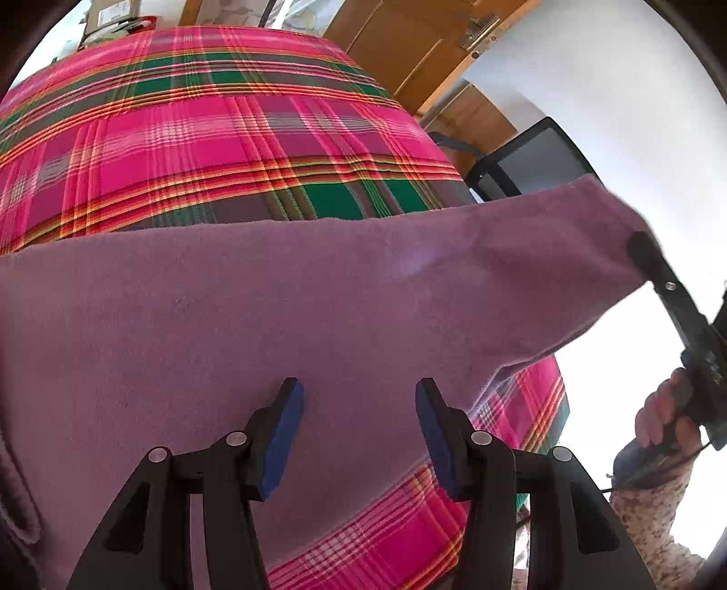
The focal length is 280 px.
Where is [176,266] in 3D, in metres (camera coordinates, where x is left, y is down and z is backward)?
(0.086, -0.022, -0.108)

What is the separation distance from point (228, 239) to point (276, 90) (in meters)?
0.202

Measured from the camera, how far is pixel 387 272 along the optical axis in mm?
162

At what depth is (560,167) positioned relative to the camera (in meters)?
0.634

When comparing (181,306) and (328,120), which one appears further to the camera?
(328,120)

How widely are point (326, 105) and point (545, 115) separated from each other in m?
0.899

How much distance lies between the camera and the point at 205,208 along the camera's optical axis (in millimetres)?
134

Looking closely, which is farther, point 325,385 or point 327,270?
point 327,270

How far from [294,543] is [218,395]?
76mm

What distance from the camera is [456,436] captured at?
7.0 cm

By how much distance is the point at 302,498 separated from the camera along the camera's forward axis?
10.1 centimetres

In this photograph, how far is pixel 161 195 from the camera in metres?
0.122

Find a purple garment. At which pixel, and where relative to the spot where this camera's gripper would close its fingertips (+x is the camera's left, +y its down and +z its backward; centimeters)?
(273,294), offset (4.2, -4.3, 0.2)

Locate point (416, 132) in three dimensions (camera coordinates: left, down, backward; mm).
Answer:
(-66, -222, -288)

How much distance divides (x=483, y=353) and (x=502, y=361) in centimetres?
1.8

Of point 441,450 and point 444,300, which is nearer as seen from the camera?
point 441,450

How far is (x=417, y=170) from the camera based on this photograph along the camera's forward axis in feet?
0.820

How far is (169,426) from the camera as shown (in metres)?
0.087
